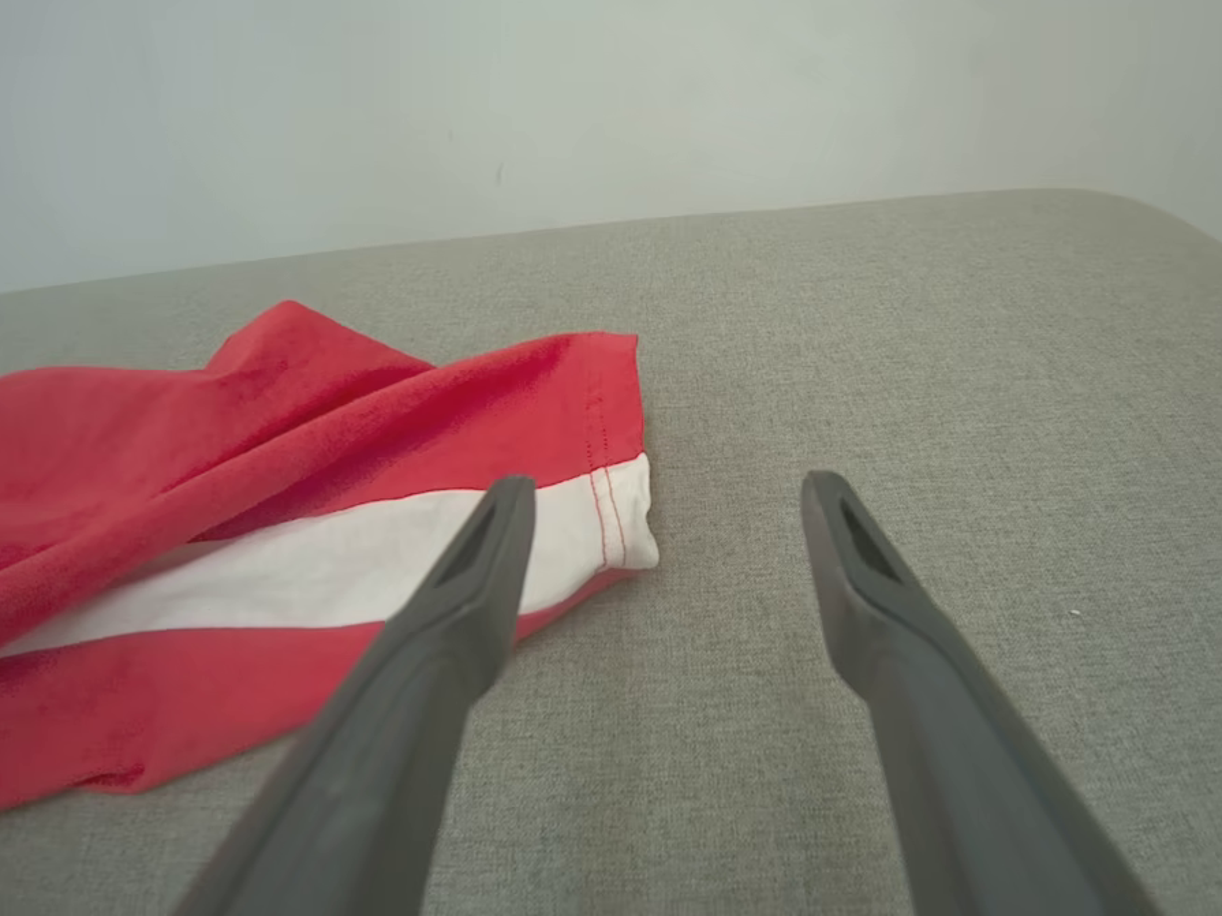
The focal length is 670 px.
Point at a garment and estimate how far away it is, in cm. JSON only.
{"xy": [129, 545], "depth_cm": 17.8}
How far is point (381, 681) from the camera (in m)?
0.071
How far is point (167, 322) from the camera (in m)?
0.359
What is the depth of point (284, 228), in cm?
61.0
